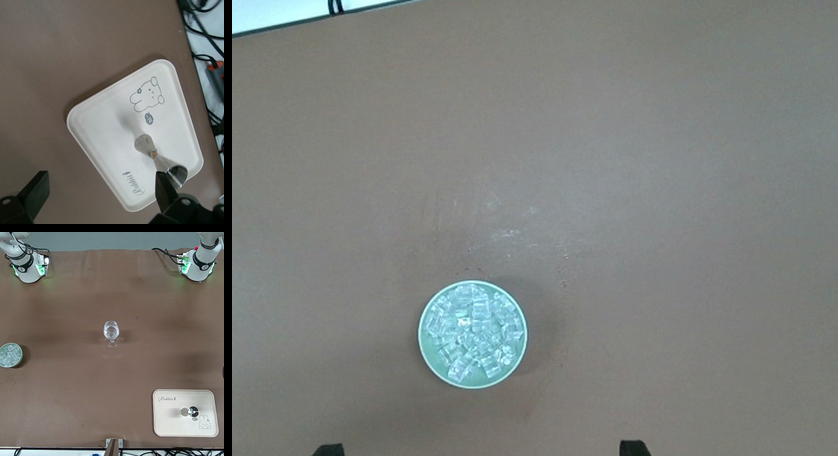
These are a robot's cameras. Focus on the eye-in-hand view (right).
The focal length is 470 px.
### Could a parallel gripper set to 3 inches close around the bowl at (425,349)?
1) No
2) Yes
1

### How far is the bowl at (425,349) from where the picture was taken?
1) 6.8 inches
2) 12.4 inches
3) 22.6 inches
4) 41.2 inches
3

